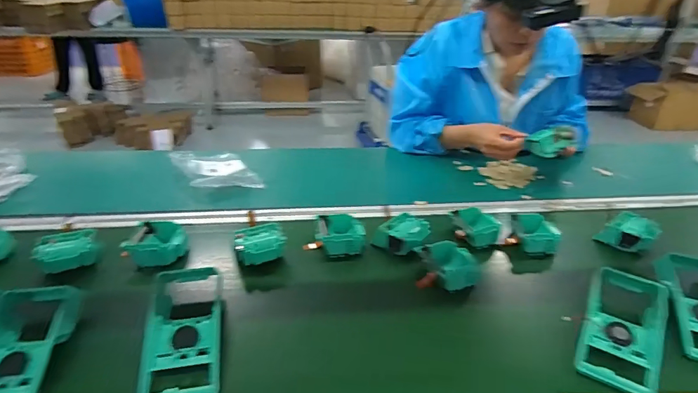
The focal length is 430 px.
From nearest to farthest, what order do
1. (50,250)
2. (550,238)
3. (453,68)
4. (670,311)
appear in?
(670,311) < (50,250) < (550,238) < (453,68)

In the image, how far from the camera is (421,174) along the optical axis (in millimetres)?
1023

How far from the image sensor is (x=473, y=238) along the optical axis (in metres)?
0.718

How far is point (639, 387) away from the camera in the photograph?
1.616 feet

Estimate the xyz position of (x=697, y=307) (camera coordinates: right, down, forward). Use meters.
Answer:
(0.486, 0.155, 0.593)

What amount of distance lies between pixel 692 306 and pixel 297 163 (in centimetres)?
83.3

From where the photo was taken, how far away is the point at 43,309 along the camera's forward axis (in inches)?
22.96

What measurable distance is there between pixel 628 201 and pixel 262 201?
29.69 inches

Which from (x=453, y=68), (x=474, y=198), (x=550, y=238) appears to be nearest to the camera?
(x=550, y=238)

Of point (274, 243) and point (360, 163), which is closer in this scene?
point (274, 243)

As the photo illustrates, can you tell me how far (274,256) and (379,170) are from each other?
1.532 ft

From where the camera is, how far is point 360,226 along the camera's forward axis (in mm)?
747

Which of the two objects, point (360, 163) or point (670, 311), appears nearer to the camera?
point (670, 311)

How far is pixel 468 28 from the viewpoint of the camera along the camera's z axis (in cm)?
101.9

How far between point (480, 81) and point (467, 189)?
28.5 centimetres

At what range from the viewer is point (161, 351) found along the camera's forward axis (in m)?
0.507

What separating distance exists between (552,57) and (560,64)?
24mm

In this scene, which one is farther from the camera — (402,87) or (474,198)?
(402,87)

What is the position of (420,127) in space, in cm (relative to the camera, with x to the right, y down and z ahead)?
(17.9, -17.4, 107.1)

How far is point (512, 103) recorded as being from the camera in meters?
1.041

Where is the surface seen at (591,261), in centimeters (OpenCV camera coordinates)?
(45.3, 12.1, 79.5)

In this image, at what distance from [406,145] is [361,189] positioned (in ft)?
0.662

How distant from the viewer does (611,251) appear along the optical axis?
788 mm
